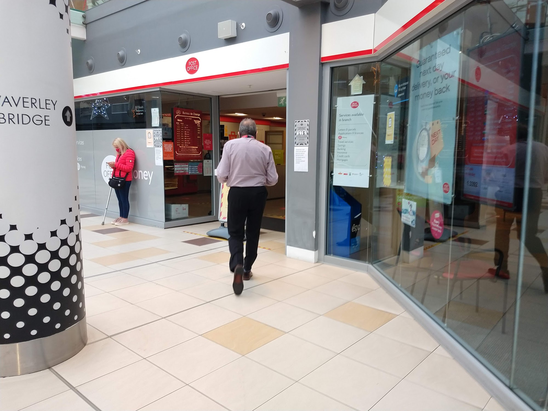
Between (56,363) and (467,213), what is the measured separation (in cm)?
298

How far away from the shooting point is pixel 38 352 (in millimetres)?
2539

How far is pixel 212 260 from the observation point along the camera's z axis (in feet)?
16.9

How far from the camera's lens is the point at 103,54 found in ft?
25.6

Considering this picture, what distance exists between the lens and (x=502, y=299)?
299cm

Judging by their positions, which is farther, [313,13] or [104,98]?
[104,98]

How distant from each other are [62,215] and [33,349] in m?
0.86

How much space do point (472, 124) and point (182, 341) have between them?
260 centimetres

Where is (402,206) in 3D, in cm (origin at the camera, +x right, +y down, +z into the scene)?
(128, 1, 400)

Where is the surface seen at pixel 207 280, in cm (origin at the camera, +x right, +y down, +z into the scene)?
(-71, 81, 431)

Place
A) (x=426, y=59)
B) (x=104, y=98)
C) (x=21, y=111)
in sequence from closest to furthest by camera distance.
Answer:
(x=21, y=111), (x=426, y=59), (x=104, y=98)

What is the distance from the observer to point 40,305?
99.0 inches

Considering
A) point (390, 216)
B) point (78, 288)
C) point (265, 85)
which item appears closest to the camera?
point (78, 288)

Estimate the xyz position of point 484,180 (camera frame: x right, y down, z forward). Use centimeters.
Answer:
(144, -17, 274)

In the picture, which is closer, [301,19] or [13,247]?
[13,247]

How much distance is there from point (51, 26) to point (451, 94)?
2.78m

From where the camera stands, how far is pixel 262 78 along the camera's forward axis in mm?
5797

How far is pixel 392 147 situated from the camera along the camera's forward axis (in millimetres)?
4262

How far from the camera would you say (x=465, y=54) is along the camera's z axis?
290 cm

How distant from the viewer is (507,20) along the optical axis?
8.21 feet

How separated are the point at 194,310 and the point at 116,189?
4.56 metres

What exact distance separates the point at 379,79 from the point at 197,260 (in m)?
3.08
